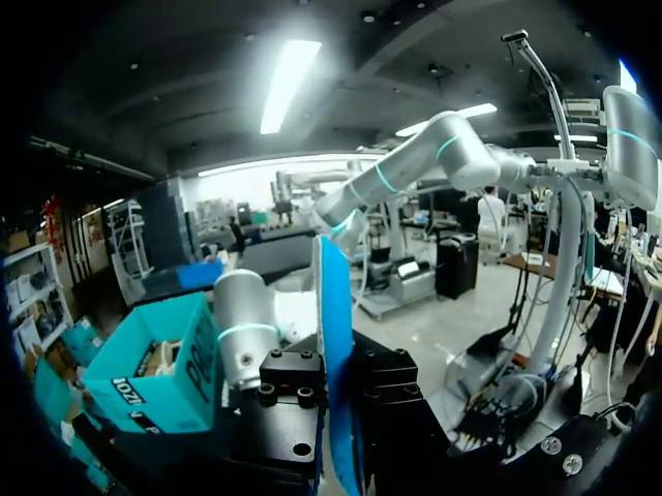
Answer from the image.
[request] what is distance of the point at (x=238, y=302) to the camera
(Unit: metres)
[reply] 0.331 metres
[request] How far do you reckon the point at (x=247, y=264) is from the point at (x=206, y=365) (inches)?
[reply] 44.9 inches
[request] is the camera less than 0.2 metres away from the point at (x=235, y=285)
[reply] No
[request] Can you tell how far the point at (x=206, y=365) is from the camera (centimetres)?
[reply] 42.2 centimetres
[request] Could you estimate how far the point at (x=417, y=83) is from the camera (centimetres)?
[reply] 230.8 centimetres
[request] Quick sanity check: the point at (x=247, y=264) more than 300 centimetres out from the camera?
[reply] No
